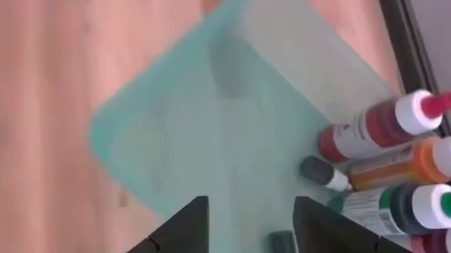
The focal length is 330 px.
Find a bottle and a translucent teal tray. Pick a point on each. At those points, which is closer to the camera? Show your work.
Bottle: at (404, 116), depth ≈ 21.8 cm
Translucent teal tray: at (205, 130), depth ≈ 25.9 cm
Compare the depths: 21.8 < 25.9
Closer: bottle
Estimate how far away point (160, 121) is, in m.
0.247
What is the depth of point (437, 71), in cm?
171.7
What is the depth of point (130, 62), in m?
0.251
